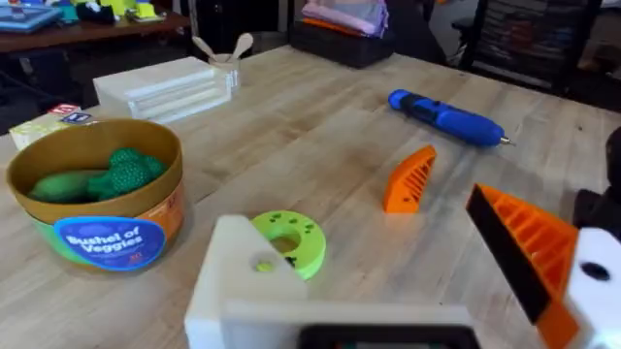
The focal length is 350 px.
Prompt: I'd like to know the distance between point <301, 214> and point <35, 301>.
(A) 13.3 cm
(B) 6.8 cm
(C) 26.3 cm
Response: (C)

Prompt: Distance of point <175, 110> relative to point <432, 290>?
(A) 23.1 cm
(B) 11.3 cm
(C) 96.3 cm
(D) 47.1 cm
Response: (D)

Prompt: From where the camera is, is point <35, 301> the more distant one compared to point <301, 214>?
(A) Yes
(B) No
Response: (B)

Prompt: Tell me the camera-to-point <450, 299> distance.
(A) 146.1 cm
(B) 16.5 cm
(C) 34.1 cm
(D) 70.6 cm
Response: (C)

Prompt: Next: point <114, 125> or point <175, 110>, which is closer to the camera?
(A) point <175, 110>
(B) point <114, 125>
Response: (B)

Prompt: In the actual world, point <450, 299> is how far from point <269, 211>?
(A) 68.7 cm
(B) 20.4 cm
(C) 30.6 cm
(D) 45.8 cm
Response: (B)

